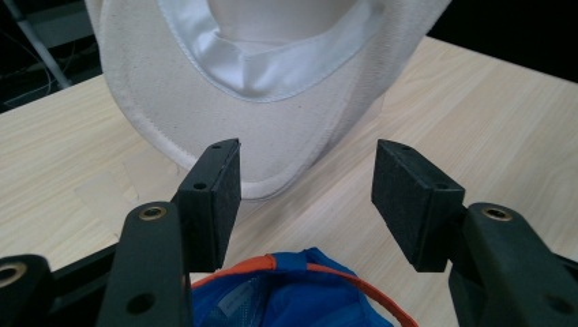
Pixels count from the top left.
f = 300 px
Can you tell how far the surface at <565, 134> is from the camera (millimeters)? 332 millimeters
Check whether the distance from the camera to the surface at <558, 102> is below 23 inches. yes
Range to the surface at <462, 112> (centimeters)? 36.0 centimeters
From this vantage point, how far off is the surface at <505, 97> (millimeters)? 380 millimeters
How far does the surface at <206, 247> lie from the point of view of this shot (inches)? 3.2 inches
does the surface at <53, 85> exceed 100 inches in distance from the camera no
